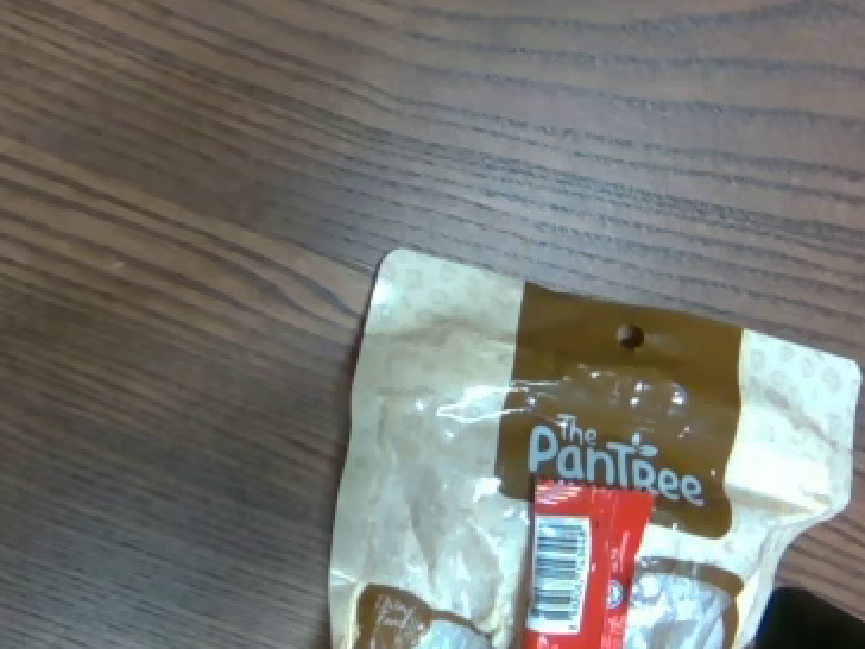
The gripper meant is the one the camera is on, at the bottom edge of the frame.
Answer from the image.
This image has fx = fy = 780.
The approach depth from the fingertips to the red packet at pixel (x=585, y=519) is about 10 centimetres.
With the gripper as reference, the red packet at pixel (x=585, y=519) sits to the right.
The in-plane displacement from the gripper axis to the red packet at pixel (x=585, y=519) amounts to 7 centimetres right and 6 centimetres down.
